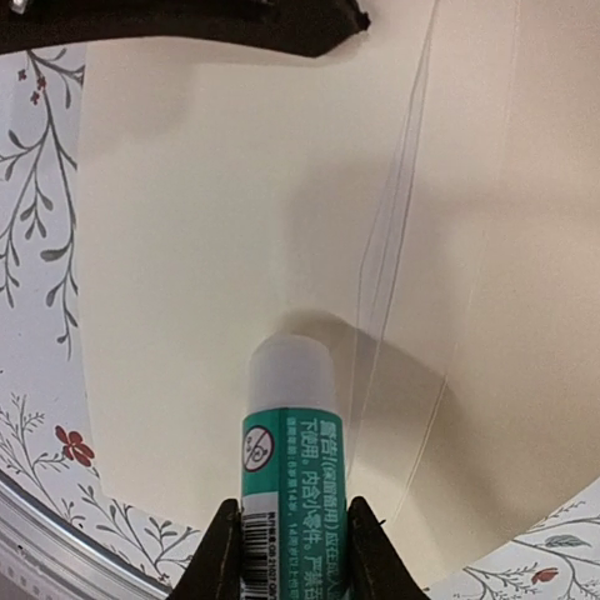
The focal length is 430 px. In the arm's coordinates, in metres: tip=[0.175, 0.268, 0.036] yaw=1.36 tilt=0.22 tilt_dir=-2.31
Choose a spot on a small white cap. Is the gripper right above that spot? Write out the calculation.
Small white cap: pixel (291, 369)
Where the gripper would land: (313, 442)
Error right in the image ≈ -0.001 m
Error up in the image ≈ 0.035 m
Image right, in the arm's axes = (cos(yaw), sin(yaw)) = (cos(1.36), sin(1.36)) = (0.209, 0.978)
Image up, in the arm's axes = (-sin(yaw), cos(yaw)) = (-0.978, 0.209)
Move = error right · image right + error up · image up = -0.001 · (0.209, 0.978) + 0.035 · (-0.978, 0.209) = (-0.034, 0.006) m
Goal = tip + move = (0.175, 0.268) + (-0.034, 0.006) = (0.141, 0.274) m
Length of the move = √((-0.034)² + 0.006²) = 0.035 m
Lined up (within 0.02 m)? 0.035 ≥ 0.02, so no
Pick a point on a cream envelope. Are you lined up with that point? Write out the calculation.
Cream envelope: pixel (235, 163)
Where the gripper would land: (313, 442)
Error right in the image ≈ -0.018 m
Error up in the image ≈ 0.079 m
Image right, in the arm's axes = (cos(yaw), sin(yaw)) = (cos(1.36), sin(1.36)) = (0.209, 0.978)
Image up, in the arm's axes = (-sin(yaw), cos(yaw)) = (-0.978, 0.209)
Move = error right · image right + error up · image up = -0.018 · (0.209, 0.978) + 0.079 · (-0.978, 0.209) = (-0.081, -0.001) m
Goal = tip + move = (0.175, 0.268) + (-0.081, -0.001) = (0.094, 0.267) m
Length of the move = √((-0.081)² + (-0.001)²) = 0.081 m
Lined up (within 0.02 m)? 0.081 ≥ 0.02, so no
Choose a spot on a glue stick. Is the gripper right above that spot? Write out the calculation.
Glue stick: pixel (294, 463)
Where the gripper would land: (313, 442)
Error right in the image ≈ 0.002 m
Error up in the image ≈ 0.023 m (measured parallel to the ground, though from here the point appears below the landing spot)
Image right, in the arm's axes = (cos(yaw), sin(yaw)) = (cos(1.36), sin(1.36)) = (0.209, 0.978)
Image up, in the arm's axes = (-sin(yaw), cos(yaw)) = (-0.978, 0.209)
Move = error right · image right + error up · image up = 0.002 · (0.209, 0.978) + 0.023 · (-0.978, 0.209) = (-0.022, 0.007) m
Goal = tip + move = (0.175, 0.268) + (-0.022, 0.007) = (0.153, 0.275) m
Length of the move = √((-0.022)² + 0.007²) = 0.023 m
Lined up (within 0.02 m)? 0.023 ≥ 0.02, so no
